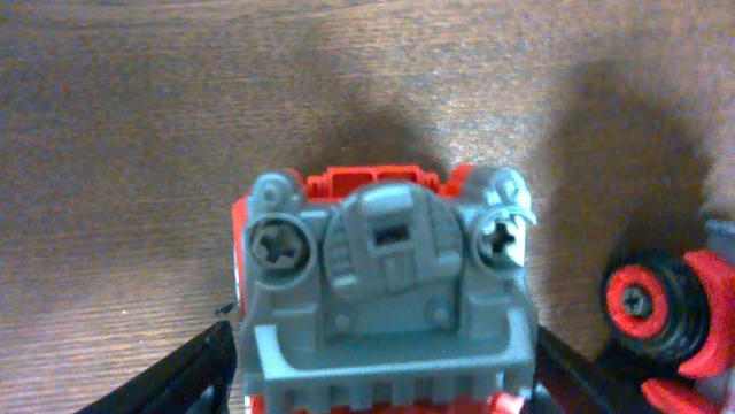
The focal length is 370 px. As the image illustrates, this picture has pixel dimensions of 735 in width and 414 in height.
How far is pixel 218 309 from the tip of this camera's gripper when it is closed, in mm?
56

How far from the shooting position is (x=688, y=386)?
0.110 meters

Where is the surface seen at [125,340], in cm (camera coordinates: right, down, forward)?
(-7.9, 4.5, 12.2)

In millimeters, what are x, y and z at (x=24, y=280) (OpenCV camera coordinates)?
(-107, 24, 117)

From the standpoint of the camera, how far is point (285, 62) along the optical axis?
0.115 m

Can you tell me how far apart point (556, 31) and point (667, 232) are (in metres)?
0.083

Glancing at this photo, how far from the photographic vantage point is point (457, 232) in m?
0.072

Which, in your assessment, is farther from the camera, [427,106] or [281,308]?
[427,106]

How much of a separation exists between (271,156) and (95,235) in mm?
61

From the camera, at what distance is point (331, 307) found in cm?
7.2

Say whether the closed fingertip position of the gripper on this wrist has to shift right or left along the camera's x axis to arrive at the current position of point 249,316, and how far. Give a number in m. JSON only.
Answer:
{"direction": "left", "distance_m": 0.022}

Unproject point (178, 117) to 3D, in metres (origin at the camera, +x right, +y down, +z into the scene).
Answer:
(-0.057, -0.027, 0.114)

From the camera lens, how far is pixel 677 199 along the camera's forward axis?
0.435 feet

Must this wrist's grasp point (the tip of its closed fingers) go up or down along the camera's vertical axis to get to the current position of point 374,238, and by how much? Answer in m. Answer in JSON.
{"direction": "up", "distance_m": 0.029}

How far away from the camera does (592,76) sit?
124 millimetres

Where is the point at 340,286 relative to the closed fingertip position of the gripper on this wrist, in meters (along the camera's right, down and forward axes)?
(-0.004, -0.020, -0.025)

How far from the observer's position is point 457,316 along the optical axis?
0.073 m

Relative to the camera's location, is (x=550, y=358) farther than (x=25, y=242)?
No

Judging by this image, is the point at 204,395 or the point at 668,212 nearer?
the point at 204,395

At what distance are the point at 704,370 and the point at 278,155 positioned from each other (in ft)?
0.446

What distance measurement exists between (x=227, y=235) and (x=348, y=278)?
6.5cm

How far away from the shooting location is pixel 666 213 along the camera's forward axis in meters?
0.133

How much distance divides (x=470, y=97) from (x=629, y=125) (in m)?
0.058

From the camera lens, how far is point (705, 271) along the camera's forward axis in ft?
0.338

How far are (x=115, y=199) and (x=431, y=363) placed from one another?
10.7cm
